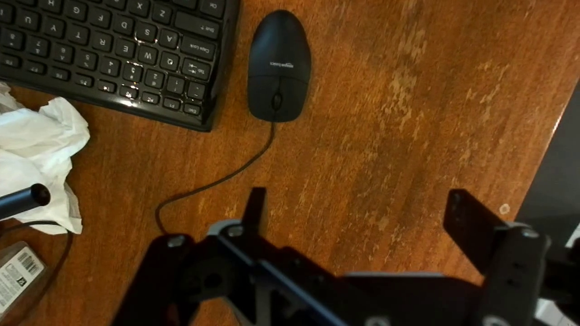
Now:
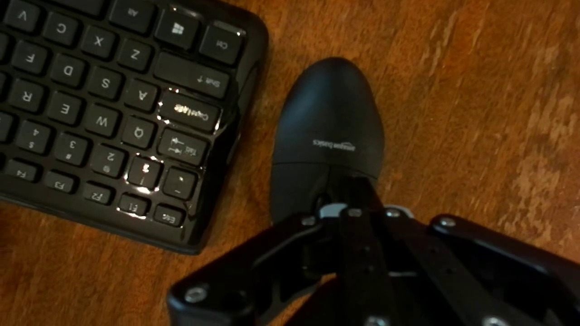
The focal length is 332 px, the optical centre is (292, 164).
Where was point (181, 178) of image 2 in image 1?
[197, 87]
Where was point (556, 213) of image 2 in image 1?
[414, 101]
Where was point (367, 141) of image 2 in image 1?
[300, 61]
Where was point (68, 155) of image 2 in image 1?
[131, 76]
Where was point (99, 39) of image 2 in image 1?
[140, 4]
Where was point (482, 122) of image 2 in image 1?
[371, 47]
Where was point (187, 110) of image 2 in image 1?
[197, 47]
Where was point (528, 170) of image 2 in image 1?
[398, 76]
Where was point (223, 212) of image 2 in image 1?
[220, 108]
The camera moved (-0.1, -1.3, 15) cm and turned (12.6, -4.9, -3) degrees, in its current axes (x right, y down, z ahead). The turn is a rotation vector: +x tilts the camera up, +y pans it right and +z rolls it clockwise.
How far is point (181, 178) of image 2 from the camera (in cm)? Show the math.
Same point in image 1: (197, 87)
Lens distortion: small
With the camera's turn undone = (197, 87) rotated by (-12.6, 4.9, 3) degrees = (231, 158)
Parallax in x = 231 - 181 = 50 px
Pixels from centre = 231 - 292 = -61 px
Depth = (focal length * move right - pixels from centre * move ahead) / parallax = (332 * (-0.1) - (-61) * 15) / 50 = (-33.2 - (-915)) / 50 = 881.8 / 50 = 17.6 cm
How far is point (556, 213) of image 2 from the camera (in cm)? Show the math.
Same point in image 1: (414, 101)
Lens distortion: small
With the camera's turn undone = (414, 101) rotated by (-12.6, 4.9, 3) degrees = (447, 181)
Parallax in x = 447 - 556 = -109 px
Pixels from centre = 447 - 292 = 155 px
Depth = (focal length * move right - pixels from centre * move ahead) / parallax = (332 * (-0.1) - 155 * 15) / (-109) = (-33.2 - 2325) / (-109) = -2358.2 / (-109) = 21.6 cm
